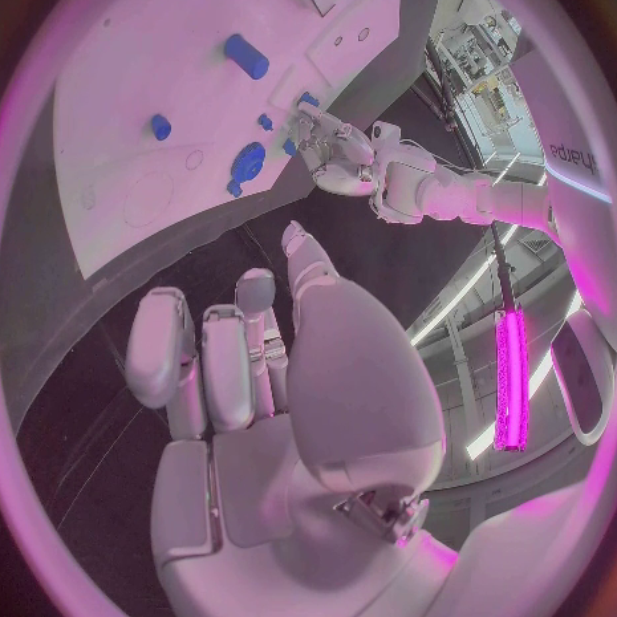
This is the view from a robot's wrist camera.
Query: If I'm looking through this camera, how far away is point column 178, row 250? Use meters.
Result: 0.268
Query: Estimate depth: point column 159, row 262. Use meters.
Result: 0.237
Query: What's the range from the camera to point column 388, row 291? Use meters.
Result: 1.122
Query: In the actual world, point column 178, row 250 is how far from point column 223, row 155? Use meters.
Result: 0.168
Query: Which of point column 212, row 157 and point column 232, row 220 is at the front, depth-wise?
Result: point column 212, row 157
